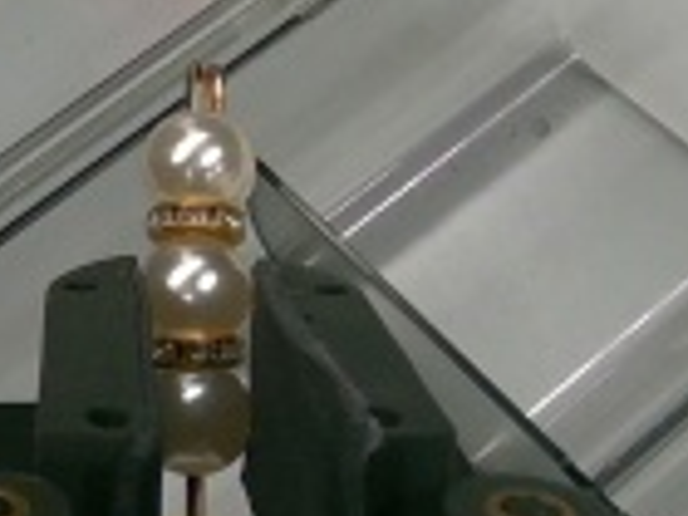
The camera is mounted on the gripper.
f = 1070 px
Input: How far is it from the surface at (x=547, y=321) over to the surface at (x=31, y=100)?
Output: roughly 88 mm
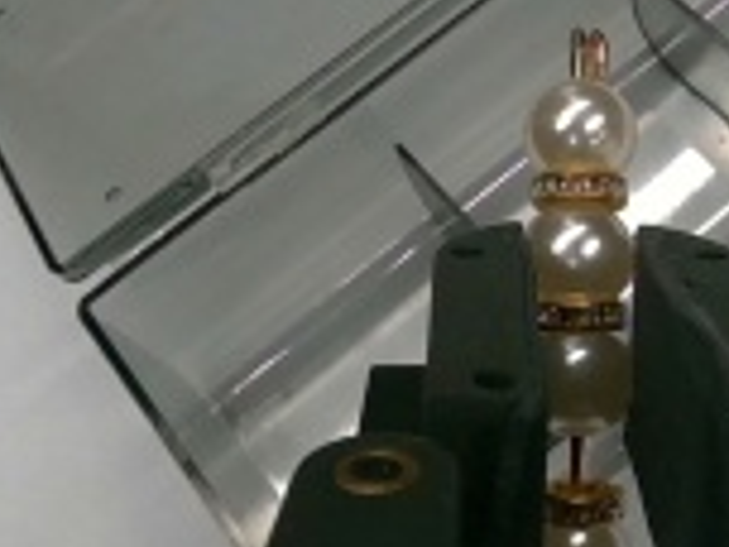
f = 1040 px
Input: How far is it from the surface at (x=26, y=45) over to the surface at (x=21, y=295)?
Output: roughly 64 mm
